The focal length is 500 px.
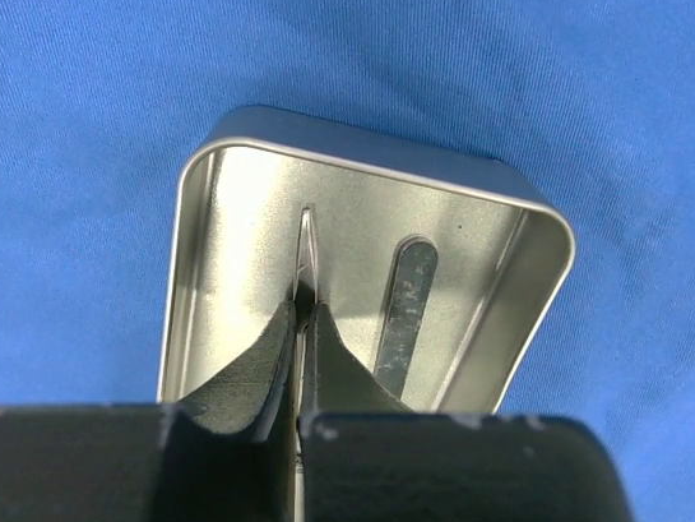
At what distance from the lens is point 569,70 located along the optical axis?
120 mm

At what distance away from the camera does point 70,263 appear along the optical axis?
5.53 inches

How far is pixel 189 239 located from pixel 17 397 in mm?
98

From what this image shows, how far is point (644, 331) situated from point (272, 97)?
132mm

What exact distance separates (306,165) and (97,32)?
57mm

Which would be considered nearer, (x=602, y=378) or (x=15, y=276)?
(x=15, y=276)

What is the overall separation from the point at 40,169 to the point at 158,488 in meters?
0.124

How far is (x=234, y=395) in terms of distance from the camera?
80mm

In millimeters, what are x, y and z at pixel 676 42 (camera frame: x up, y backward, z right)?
(51, -118, 77)

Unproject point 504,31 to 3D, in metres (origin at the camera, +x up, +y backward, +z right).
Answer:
(0.053, -0.115, 0.036)

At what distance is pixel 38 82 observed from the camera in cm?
11.6

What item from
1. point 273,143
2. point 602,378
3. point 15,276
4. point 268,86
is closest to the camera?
point 273,143

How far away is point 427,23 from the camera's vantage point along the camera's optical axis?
0.374ft

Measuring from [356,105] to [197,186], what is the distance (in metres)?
0.043

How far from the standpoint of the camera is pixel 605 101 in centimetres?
12.4

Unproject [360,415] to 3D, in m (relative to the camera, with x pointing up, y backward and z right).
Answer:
(-0.010, -0.033, 0.001)

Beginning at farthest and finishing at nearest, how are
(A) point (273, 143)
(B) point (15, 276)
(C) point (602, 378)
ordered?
1. (C) point (602, 378)
2. (B) point (15, 276)
3. (A) point (273, 143)

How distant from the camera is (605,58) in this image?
0.119 meters

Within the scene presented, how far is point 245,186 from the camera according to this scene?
131mm

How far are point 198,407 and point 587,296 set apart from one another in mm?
123

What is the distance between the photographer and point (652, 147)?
0.427ft

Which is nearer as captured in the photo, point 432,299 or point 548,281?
point 548,281
